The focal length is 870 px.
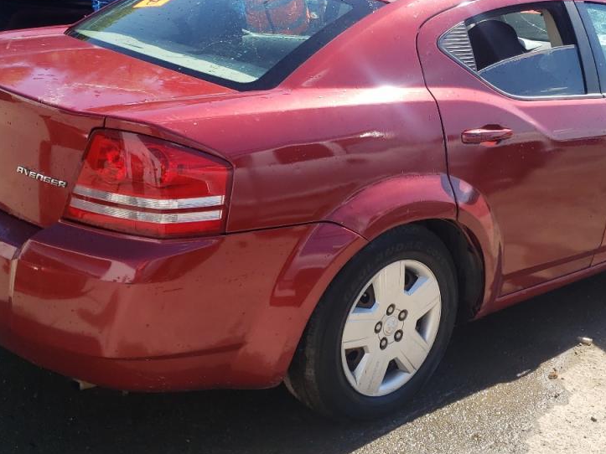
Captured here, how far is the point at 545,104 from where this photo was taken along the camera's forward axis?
3430 millimetres

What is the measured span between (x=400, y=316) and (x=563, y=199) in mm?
933

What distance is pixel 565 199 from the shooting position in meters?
3.52

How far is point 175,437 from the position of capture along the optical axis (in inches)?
122

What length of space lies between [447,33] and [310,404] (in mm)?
1422

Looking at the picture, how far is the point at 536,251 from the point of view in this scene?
11.6ft

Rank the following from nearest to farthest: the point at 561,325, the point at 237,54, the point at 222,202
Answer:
the point at 222,202, the point at 237,54, the point at 561,325

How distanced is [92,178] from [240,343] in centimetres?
66

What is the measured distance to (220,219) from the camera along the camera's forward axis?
2.55 metres

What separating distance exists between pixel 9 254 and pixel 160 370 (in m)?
0.57

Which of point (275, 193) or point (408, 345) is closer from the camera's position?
point (275, 193)

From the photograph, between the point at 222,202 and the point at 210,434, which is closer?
the point at 222,202

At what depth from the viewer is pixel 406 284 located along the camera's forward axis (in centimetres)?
311

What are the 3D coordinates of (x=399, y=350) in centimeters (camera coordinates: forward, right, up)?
(317, 35, -44)

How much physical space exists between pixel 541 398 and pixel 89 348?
1.80 m

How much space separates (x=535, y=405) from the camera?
11.1ft

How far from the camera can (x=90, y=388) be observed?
3.37 metres

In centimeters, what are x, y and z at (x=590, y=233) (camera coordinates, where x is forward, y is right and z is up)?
(373, 126, -3)

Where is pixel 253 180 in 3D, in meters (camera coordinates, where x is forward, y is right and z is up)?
(2.57, -0.14, 0.14)

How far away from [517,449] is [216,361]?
1.16 meters

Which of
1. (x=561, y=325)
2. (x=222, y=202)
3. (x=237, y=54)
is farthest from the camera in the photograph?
(x=561, y=325)

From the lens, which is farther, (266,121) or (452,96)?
(452,96)

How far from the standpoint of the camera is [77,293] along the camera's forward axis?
8.37 feet
